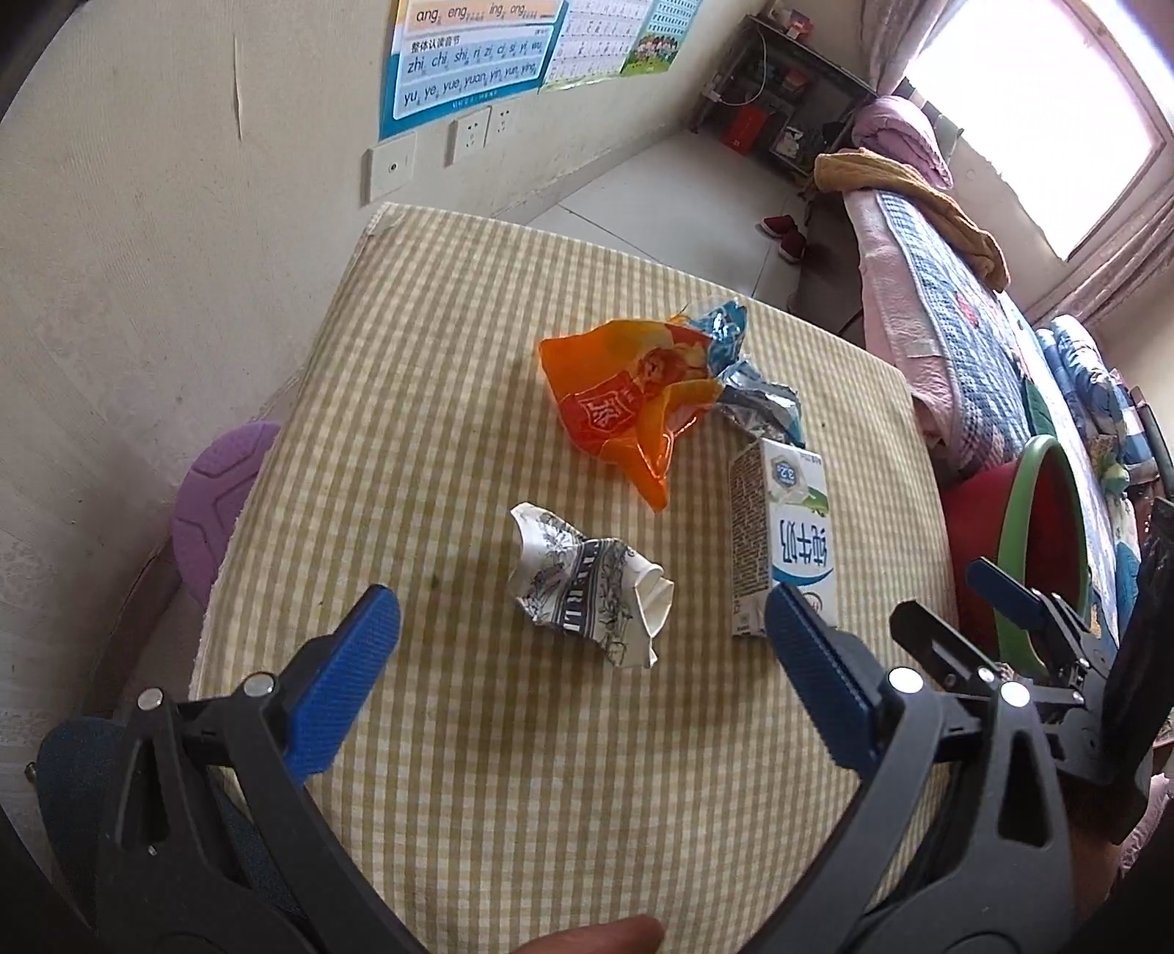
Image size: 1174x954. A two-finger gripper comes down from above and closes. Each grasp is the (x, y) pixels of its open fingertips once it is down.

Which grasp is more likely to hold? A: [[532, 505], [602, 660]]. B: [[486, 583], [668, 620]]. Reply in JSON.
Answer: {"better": "B", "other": "finger_hits_object"}

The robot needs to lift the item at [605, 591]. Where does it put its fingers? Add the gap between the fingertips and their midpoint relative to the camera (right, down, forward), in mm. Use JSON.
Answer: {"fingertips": [[533, 651], [607, 527]], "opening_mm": 70, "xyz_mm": [-5, 58, 202]}

